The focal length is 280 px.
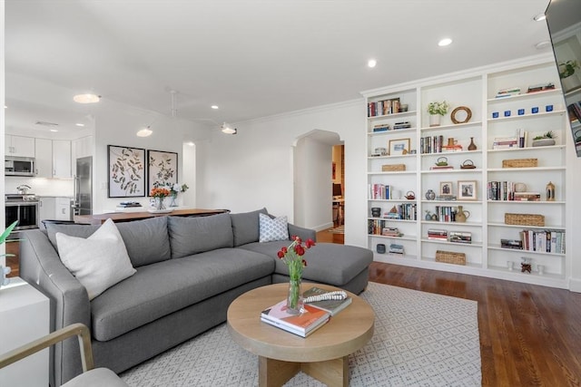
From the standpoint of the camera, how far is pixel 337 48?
10.2ft

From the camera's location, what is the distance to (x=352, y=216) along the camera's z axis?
4949 millimetres

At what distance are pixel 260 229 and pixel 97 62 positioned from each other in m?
2.81

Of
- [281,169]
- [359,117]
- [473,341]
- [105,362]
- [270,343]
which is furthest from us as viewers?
[281,169]

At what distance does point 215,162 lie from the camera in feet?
22.8

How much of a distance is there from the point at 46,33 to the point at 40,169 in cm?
535

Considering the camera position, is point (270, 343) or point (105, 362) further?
point (105, 362)

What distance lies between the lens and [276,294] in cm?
200

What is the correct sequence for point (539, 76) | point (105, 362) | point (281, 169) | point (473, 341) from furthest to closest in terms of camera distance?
point (281, 169) → point (539, 76) → point (473, 341) → point (105, 362)

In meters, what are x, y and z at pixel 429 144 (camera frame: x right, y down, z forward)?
(1.99, -0.70, 4.06)

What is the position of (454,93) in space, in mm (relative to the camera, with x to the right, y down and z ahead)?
(2330, -1420, 4039)

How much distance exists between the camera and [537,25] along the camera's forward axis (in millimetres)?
2709

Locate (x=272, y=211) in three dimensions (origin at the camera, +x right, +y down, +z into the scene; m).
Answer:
(-0.38, 0.39, 6.07)

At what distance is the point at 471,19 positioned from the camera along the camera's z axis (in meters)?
2.60

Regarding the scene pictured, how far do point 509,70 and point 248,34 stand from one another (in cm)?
324

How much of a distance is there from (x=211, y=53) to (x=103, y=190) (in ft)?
10.9

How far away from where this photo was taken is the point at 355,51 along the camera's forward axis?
3.18 meters

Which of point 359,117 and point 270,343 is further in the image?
point 359,117

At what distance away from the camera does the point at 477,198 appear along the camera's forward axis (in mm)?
3826

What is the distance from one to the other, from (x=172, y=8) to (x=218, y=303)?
249 cm

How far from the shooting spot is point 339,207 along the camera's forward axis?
902 cm

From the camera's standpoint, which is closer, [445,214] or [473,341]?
[473,341]

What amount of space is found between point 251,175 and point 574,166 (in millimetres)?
5148
